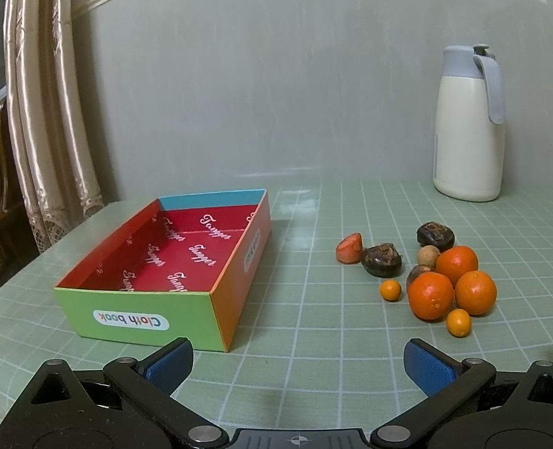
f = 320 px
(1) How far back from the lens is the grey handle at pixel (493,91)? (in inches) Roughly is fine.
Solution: Relative to the camera, the grey handle at pixel (493,91) sits at a depth of 14 inches.
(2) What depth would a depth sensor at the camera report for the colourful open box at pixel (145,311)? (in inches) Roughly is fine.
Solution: The colourful open box at pixel (145,311) is at a depth of 9 inches.
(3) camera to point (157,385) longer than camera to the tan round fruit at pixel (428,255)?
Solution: No
